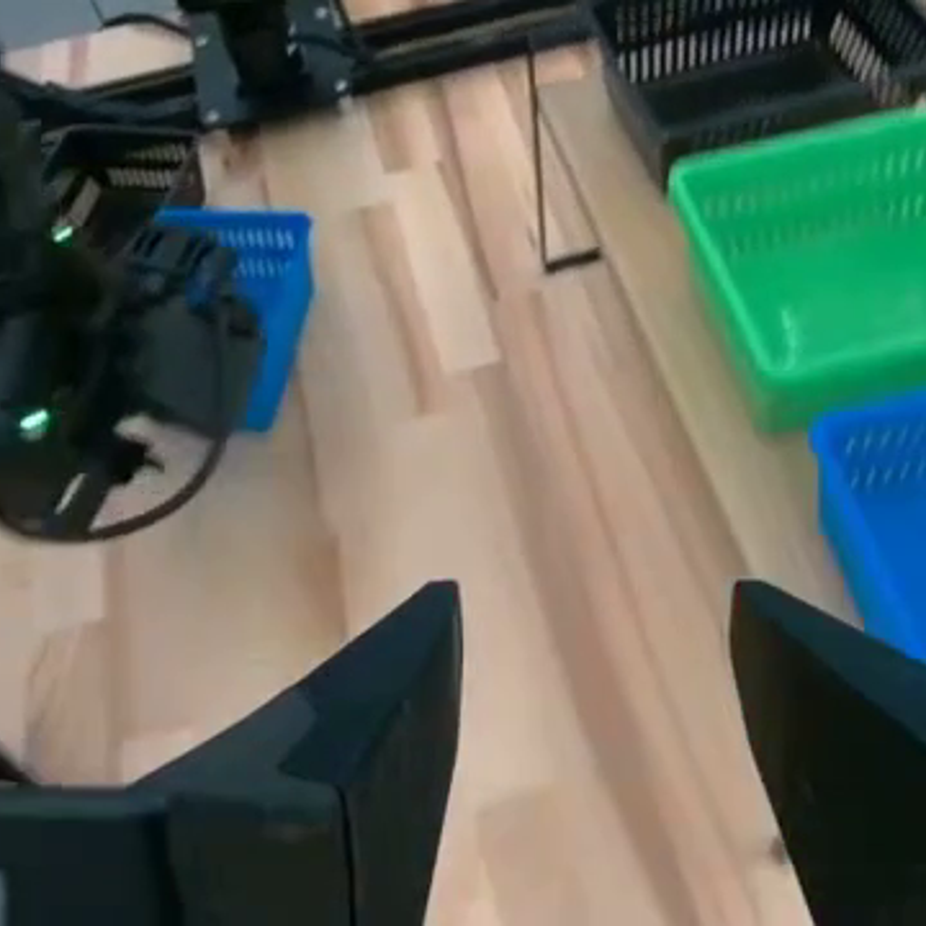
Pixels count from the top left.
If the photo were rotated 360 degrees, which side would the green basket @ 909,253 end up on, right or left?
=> right
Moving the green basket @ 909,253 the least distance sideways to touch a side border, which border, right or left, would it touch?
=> right
